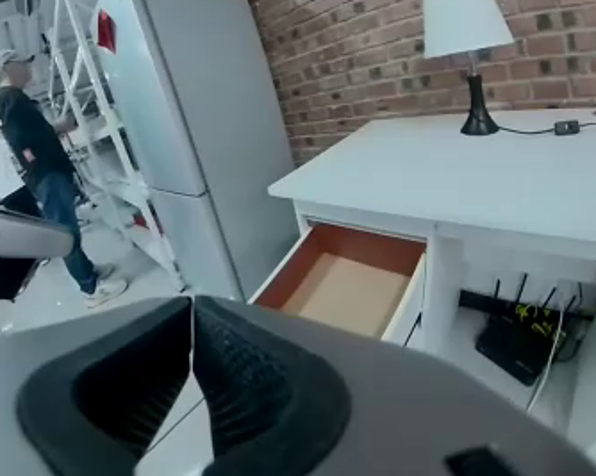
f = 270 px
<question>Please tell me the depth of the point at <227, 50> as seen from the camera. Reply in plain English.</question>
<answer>Depth: 84.5 centimeters.</answer>
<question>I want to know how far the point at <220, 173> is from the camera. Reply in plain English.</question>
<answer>Looks like 94.3 centimeters.</answer>
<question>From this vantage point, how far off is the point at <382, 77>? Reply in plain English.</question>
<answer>Roughly 88.8 centimeters.</answer>
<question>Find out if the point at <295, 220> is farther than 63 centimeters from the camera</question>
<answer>yes</answer>
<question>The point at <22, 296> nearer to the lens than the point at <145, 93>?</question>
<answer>no</answer>
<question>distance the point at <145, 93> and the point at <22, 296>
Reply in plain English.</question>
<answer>roughly 217.2 centimeters</answer>
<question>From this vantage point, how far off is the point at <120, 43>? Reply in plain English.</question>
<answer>The depth is 65.3 centimeters.</answer>
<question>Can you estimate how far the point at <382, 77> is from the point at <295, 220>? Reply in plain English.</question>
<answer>About 74.6 centimeters apart.</answer>
